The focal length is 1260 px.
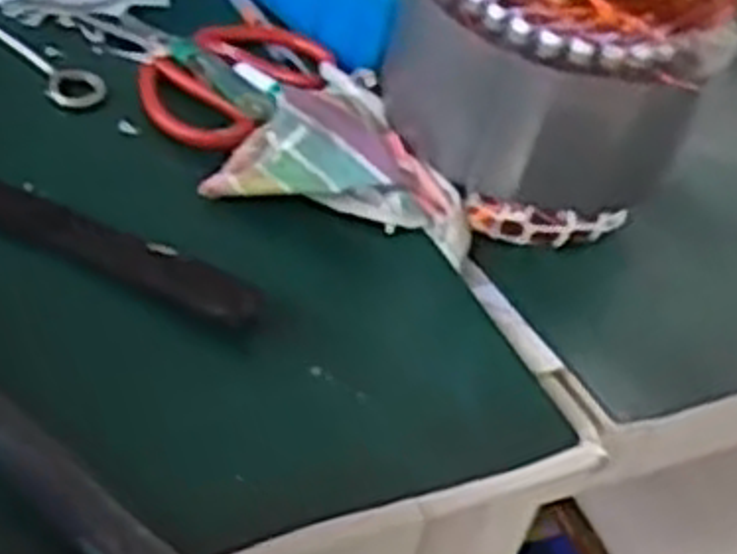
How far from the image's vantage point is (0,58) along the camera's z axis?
0.645 meters

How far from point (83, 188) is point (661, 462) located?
0.368 m

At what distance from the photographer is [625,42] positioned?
1.844ft

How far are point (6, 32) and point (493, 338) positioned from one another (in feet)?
1.001

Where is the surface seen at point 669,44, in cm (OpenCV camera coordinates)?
(12.7, -9.9, 57.2)

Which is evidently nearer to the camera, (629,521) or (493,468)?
(493,468)

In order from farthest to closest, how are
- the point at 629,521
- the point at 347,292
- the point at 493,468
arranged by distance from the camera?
1. the point at 629,521
2. the point at 347,292
3. the point at 493,468

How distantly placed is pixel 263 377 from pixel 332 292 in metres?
0.073

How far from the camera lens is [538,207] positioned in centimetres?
60.9

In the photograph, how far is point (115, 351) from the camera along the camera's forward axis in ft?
1.724

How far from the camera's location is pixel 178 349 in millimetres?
529

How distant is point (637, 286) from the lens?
1.998 feet

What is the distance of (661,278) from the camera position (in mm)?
617

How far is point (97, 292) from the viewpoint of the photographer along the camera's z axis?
1.781ft

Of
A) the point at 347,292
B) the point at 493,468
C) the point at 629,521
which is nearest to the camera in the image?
the point at 493,468

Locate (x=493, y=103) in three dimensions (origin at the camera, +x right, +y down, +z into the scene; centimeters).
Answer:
(5.5, -7.7, 58.6)

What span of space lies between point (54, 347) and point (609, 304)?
254 millimetres

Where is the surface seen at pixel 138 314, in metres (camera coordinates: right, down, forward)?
(-0.099, 0.016, 0.538)

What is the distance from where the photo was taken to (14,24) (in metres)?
0.673

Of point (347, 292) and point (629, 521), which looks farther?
point (629, 521)

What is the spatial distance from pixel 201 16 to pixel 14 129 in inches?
6.04

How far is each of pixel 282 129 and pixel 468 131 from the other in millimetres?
88

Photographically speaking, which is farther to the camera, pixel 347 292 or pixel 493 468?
pixel 347 292
